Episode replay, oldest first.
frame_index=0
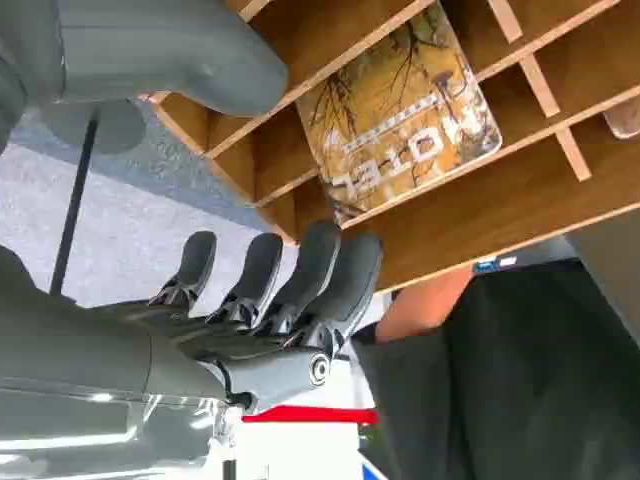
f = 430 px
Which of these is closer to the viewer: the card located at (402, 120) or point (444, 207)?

card located at (402, 120)

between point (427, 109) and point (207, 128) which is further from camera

point (207, 128)

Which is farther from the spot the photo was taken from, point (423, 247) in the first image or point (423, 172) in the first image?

point (423, 247) in the first image

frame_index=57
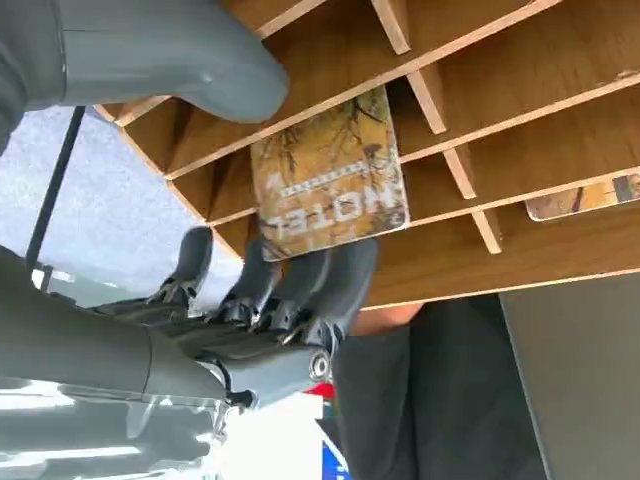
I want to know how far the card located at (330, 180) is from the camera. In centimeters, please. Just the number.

12.7

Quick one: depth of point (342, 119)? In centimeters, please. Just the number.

12.7

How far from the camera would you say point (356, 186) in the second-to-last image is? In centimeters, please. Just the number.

12.8

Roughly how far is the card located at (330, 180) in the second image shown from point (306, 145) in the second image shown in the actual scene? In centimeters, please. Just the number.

1.5

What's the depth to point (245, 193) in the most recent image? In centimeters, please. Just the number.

15.5

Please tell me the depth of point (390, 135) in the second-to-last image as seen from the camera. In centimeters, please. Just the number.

12.3

